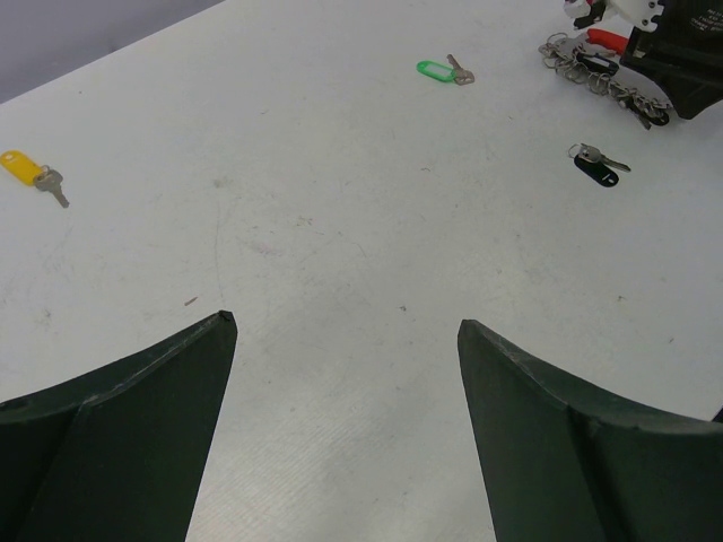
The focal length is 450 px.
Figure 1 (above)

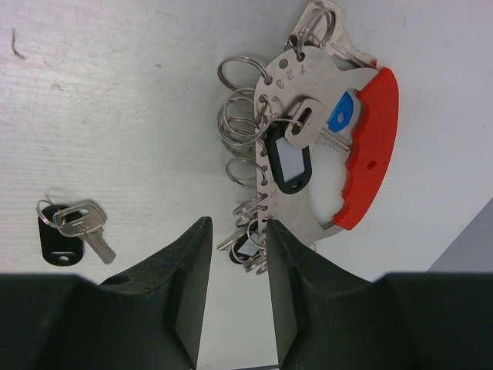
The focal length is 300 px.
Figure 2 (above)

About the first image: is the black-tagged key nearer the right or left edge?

right

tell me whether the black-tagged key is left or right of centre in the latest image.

left

